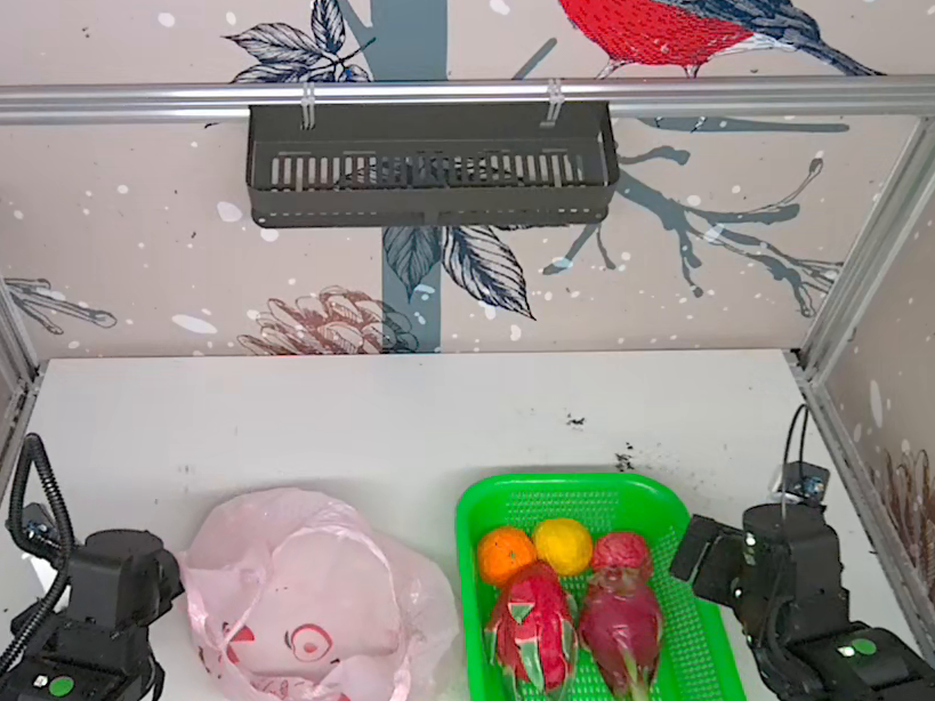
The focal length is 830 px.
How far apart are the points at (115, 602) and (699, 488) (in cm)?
80.5
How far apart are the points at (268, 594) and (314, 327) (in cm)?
44.0
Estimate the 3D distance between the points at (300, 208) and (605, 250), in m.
0.465
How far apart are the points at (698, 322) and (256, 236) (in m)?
0.665
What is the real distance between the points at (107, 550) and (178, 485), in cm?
52.0
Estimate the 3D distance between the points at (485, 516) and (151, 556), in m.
0.475
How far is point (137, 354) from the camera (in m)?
1.265
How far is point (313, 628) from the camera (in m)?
0.964
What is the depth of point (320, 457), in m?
1.136
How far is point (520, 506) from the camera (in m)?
1.003
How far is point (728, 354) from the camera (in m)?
1.287
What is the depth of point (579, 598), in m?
0.932
